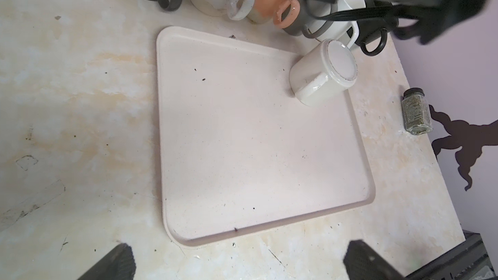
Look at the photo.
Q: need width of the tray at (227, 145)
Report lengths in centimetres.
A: The tray at (227, 145) is approximately 27.2 cm in width.
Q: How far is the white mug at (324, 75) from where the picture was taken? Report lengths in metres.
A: In this image, the depth of the white mug at (324, 75) is roughly 0.350 m.
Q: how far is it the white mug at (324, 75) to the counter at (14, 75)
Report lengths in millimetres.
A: A string stretched from the white mug at (324, 75) to the counter at (14, 75) would measure 376 mm.
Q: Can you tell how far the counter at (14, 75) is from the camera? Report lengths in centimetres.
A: Looking through the camera, the counter at (14, 75) is about 22.7 cm away.
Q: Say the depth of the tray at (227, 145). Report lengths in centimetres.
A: The tray at (227, 145) is at a depth of 31.5 cm.
